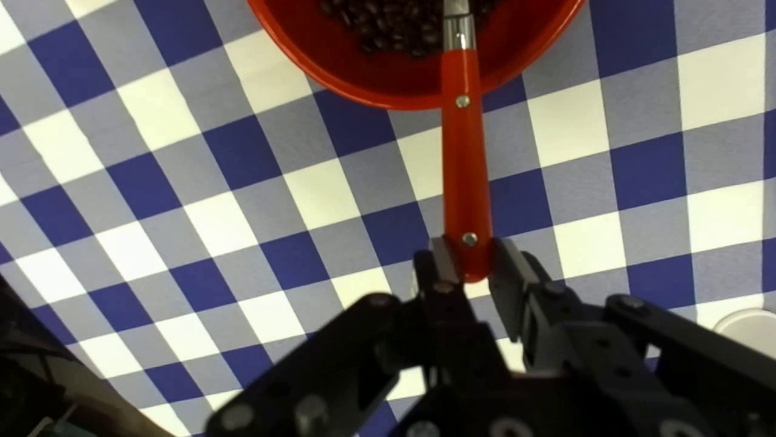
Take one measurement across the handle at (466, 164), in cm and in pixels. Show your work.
True size ≈ 1.6 cm
Opposite edges: (443, 166), (486, 164)
Size in pixels = √((486 - 443)² + (166 - 164)²) = 43 px
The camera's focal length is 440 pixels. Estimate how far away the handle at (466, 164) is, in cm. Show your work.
Distance = focal length · true size / size in pixels = 440 · 1.6 / 43 = 16.4 cm
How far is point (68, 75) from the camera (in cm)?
28.7
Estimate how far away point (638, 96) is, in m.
0.26
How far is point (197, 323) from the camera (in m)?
0.37
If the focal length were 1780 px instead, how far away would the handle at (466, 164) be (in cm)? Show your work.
Distance = focal length · true size / size in pixels = 1780 · 1.6 / 43 = 66.2 cm
